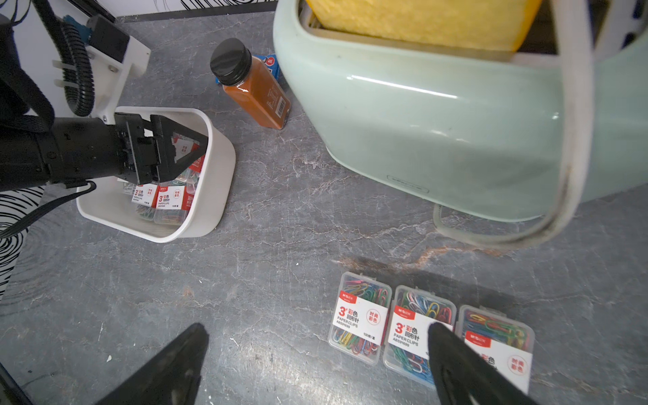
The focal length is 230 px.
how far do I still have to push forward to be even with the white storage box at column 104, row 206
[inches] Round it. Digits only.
10
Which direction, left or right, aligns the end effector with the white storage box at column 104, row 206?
left
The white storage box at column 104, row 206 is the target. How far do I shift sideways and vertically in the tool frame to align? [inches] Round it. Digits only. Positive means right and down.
(-13, 3)
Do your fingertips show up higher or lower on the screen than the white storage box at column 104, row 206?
lower
